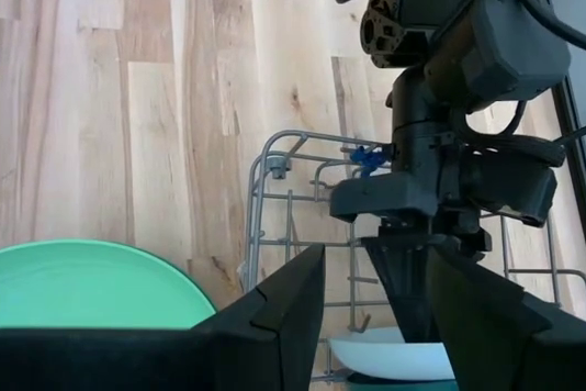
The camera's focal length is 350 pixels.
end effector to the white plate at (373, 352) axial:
3.2 inches.
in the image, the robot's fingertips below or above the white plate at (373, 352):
Above.
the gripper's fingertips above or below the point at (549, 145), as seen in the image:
Below.
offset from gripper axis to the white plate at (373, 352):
Right by 0.3 inches, down by 4.6 inches.
